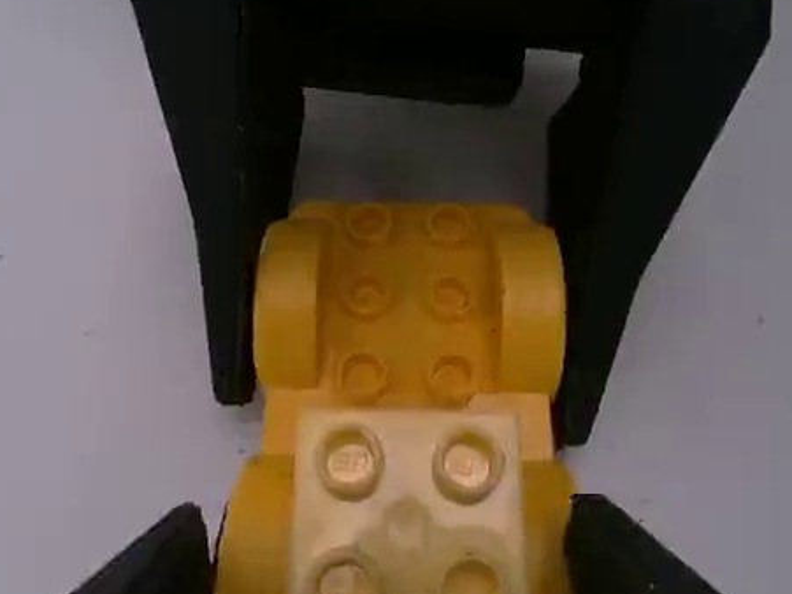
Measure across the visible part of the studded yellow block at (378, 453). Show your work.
Physical size: about 4.8 cm
Endpoints: (262, 453), (554, 453)
Size in pixels = 554 - 262 = 292 px
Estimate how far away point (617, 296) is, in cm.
11.9
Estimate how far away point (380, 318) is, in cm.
12.3
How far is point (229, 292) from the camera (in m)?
0.123
